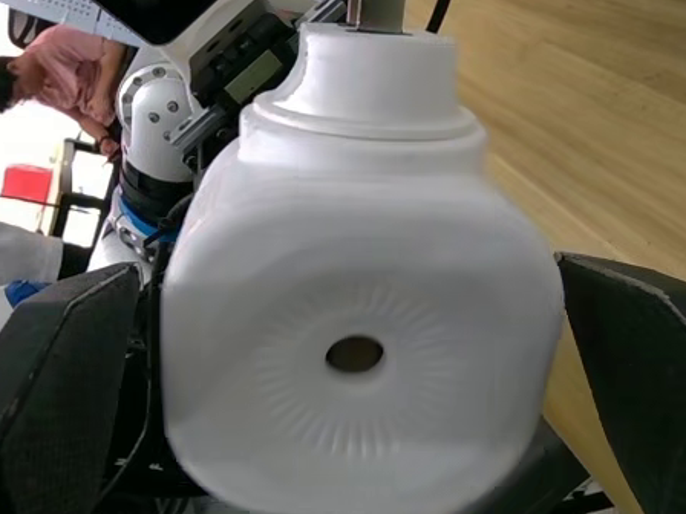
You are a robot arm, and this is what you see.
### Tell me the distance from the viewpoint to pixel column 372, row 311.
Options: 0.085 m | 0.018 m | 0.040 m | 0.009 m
0.085 m

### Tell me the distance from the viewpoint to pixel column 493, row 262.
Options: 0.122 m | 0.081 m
0.081 m

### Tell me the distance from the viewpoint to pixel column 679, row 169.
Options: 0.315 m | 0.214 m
0.315 m

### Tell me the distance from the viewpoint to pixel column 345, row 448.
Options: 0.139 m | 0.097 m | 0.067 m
0.097 m

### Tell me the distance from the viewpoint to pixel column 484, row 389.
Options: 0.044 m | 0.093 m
0.093 m

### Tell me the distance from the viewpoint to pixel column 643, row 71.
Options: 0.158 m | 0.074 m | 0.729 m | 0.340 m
0.340 m

